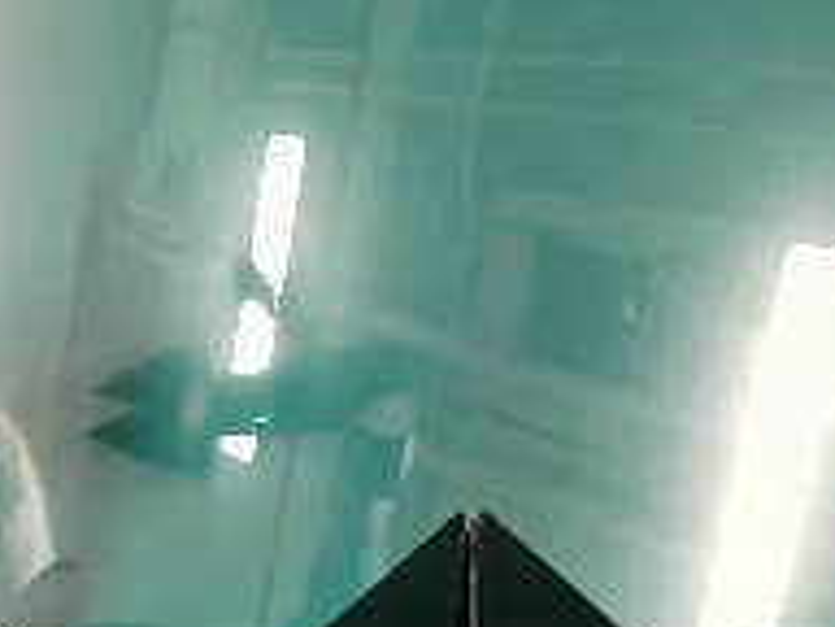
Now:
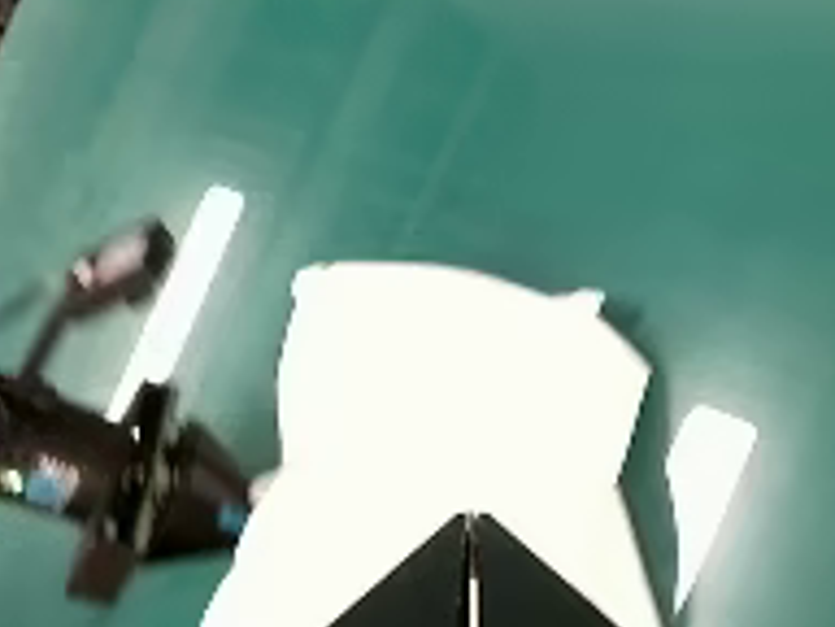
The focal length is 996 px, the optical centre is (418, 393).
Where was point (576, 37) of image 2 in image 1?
out of view
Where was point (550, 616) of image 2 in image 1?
on the gripper
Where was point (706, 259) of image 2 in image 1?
[591, 47]
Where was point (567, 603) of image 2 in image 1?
on the gripper
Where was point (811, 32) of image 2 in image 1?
out of view
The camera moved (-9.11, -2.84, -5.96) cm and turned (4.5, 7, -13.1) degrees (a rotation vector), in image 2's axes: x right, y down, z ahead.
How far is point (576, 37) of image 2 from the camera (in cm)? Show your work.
Match in image 1: out of view, so can't triangulate
Depth ≈ 52.9 cm
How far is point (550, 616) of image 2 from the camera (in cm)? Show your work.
Match in image 1: it moves with the camera, so can't triangulate
Depth ≈ 12.5 cm
